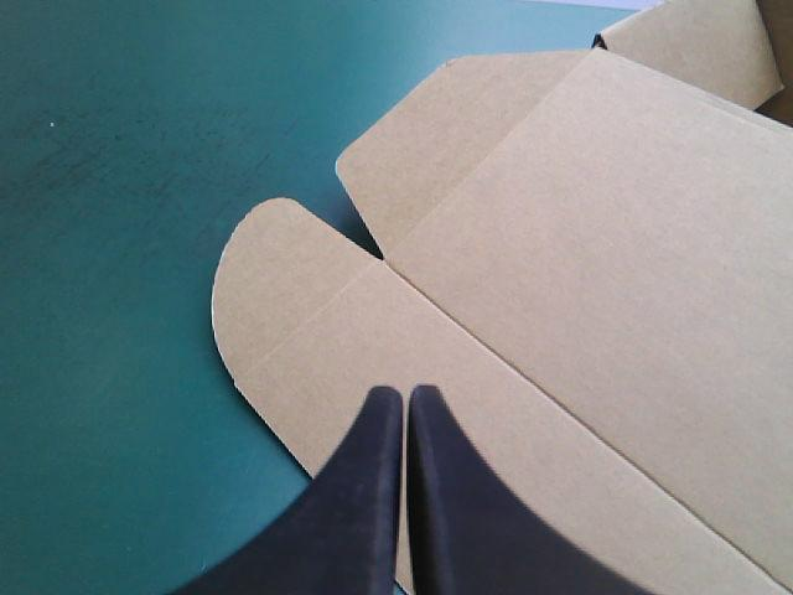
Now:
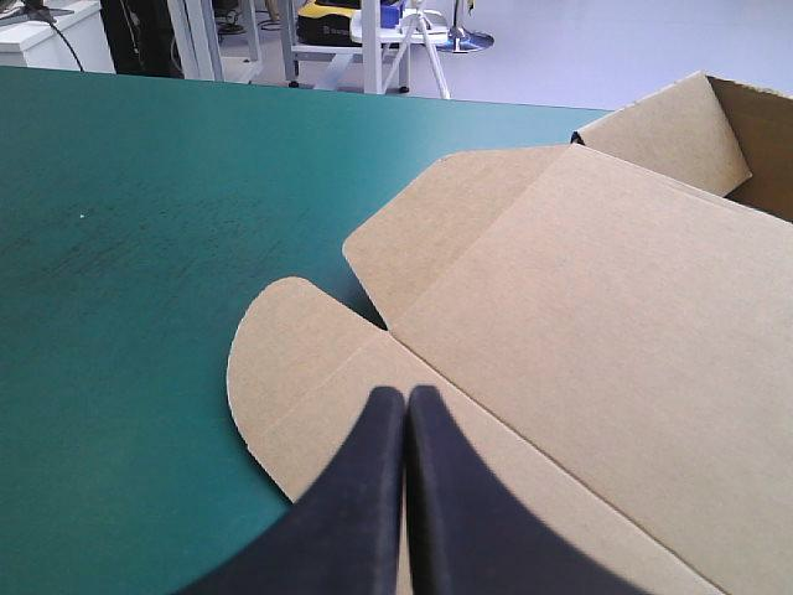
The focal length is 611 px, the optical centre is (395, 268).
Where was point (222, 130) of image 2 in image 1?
[203, 27]
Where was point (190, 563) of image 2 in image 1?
[175, 504]
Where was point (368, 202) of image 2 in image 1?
[364, 112]
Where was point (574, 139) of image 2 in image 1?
[596, 43]
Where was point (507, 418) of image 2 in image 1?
[511, 357]
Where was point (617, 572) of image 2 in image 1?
[622, 521]
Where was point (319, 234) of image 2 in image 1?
[310, 149]
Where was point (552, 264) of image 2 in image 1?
[565, 189]
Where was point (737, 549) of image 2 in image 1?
[751, 502]
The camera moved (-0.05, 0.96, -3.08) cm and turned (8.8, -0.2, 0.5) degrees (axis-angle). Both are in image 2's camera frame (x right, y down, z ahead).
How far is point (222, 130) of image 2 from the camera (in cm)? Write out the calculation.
In image 1: (203, 27)
Lens distortion: small
Corrected for the turn = (203, 27) rotated by (-8.8, 0.2, -0.5) degrees = (213, 132)
Parallax in x = 213 − 222 = -9 px, too small to triangulate
Estimated depth ≈ 67.1 cm
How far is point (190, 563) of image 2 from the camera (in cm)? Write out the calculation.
In image 1: (175, 504)
Lens distortion: small
Corrected for the turn = (175, 504) rotated by (-8.8, 0.2, -0.5) degrees = (163, 621)
Parallax in y = 621 − 563 = 58 px
Pixels from centre = 621 − 268 = 353 px
Depth = (focal length × move down − pixels from centre × move ahead) ÷ parallax = (611 × 0.96 − 353 × (-3.08)) ÷ 58 = (586.56 − (-1087.24)) ÷ 58 = 1673.8 ÷ 58 = 28.9 cm
